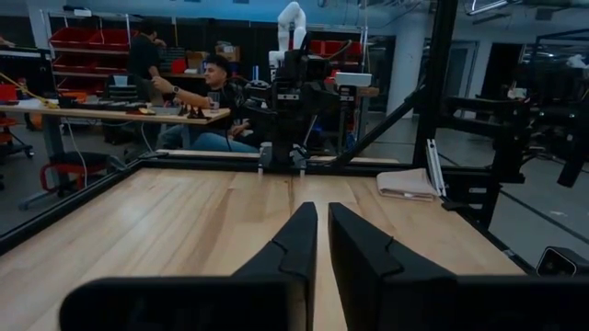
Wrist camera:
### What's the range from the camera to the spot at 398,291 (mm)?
53 millimeters.

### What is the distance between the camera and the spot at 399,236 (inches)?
19.6 inches.

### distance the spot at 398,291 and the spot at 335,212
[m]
0.045 meters.

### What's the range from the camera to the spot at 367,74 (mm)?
2434 millimeters.

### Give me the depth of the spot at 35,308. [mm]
315 millimeters.

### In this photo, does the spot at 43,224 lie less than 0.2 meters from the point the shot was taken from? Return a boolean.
False

